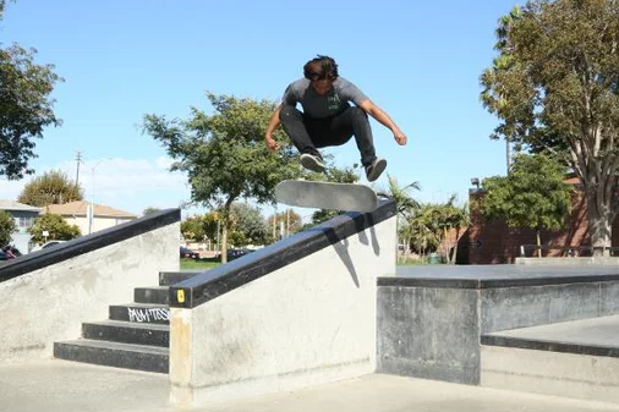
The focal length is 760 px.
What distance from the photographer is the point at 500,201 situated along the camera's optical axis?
37.8 m

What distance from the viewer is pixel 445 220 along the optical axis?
146 ft

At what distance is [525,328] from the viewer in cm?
735

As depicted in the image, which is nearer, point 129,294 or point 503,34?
point 129,294

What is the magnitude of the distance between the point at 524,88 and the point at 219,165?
14240mm

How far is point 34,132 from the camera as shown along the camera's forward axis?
72.4 feet

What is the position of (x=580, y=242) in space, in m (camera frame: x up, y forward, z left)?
(-1.99, 41.09, -14.61)

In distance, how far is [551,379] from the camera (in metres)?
6.35

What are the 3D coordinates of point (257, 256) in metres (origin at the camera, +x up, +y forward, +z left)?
(-0.43, 6.56, 0.45)

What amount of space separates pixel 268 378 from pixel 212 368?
67 centimetres

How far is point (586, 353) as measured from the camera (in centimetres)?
615

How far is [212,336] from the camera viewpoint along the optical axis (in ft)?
19.6

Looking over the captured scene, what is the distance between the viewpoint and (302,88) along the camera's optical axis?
715 centimetres

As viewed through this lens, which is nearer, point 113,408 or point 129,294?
point 113,408

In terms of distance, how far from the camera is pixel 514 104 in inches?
1269

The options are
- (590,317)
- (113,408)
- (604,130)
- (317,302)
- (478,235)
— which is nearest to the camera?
(113,408)

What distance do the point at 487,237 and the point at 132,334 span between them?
37.8 metres

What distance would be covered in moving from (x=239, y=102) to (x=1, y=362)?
102 feet

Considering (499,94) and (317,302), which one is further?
(499,94)

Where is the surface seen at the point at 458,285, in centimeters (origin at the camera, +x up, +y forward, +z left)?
(-72, 690, -135)

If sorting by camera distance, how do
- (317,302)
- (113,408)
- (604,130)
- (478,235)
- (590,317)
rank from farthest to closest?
(478,235) > (604,130) > (590,317) > (317,302) > (113,408)

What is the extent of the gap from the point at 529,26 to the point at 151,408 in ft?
97.9

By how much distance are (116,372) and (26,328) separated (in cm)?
139
